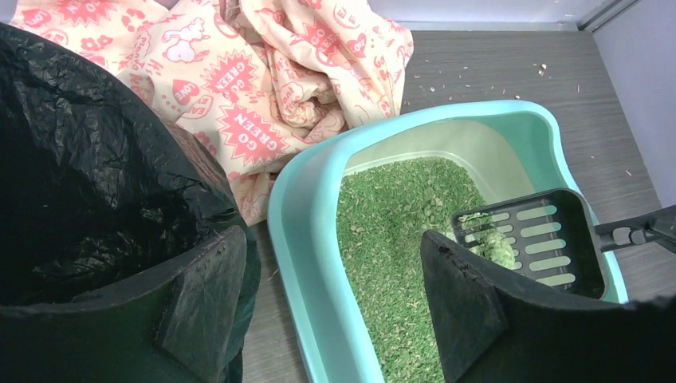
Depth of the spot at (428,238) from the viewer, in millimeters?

133 mm.

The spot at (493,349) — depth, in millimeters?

Close to 79 mm.

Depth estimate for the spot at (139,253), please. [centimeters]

31.2 cm from the camera.

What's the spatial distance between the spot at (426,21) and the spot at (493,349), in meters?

Somewhere around 0.592 m.

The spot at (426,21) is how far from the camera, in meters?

Maybe 0.564 m.

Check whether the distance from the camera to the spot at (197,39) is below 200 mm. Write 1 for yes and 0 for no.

0

